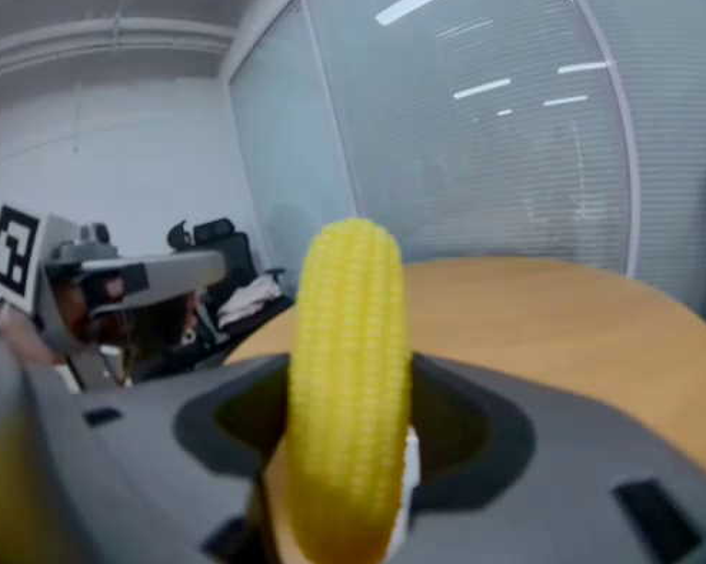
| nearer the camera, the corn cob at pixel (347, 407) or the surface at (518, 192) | The corn cob at pixel (347, 407). |
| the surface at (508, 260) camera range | 632 mm. |
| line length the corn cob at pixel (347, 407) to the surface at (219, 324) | 1557 mm. |
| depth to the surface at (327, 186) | 1080 mm. |
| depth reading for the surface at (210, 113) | 1348 mm. |
